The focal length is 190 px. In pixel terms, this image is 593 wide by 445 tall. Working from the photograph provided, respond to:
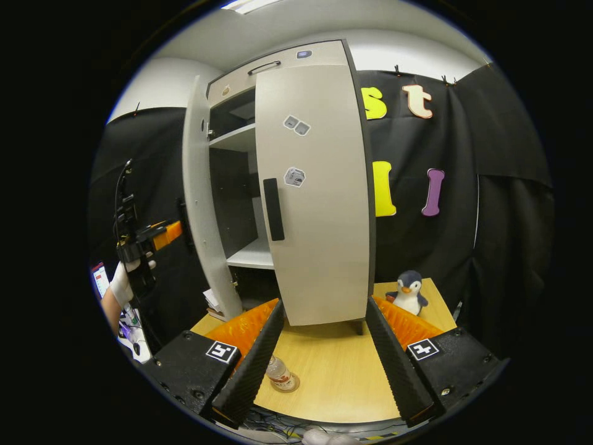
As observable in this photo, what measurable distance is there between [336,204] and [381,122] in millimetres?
770

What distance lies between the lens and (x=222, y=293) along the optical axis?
55.0cm

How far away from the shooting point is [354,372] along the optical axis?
334 millimetres

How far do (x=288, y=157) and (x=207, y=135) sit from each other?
371 millimetres

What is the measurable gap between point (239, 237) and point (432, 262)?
1063 mm

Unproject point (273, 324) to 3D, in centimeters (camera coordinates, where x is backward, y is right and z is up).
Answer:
(-11.3, -1.8, -8.1)

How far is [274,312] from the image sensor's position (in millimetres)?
126

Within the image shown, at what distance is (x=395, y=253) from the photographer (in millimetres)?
924

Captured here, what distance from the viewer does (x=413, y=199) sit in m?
0.839

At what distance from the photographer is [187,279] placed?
2.948 feet

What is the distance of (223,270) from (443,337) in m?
0.634

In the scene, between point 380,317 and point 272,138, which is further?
point 272,138

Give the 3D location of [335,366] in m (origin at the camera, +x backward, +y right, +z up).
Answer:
(-0.381, 0.098, -0.488)

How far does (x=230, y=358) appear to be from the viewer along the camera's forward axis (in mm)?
58

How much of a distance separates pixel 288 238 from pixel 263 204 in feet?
0.354

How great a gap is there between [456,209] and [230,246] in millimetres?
1187

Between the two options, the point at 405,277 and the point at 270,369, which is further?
the point at 405,277

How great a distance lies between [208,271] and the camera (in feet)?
1.703

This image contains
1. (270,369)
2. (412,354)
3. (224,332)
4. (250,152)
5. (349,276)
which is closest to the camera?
(412,354)

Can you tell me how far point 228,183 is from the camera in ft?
2.145

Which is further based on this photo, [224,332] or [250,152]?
[250,152]

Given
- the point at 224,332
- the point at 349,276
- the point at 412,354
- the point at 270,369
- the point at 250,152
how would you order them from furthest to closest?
1. the point at 250,152
2. the point at 349,276
3. the point at 270,369
4. the point at 224,332
5. the point at 412,354

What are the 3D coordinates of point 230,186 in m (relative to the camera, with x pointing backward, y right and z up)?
(-0.664, -0.251, 0.157)
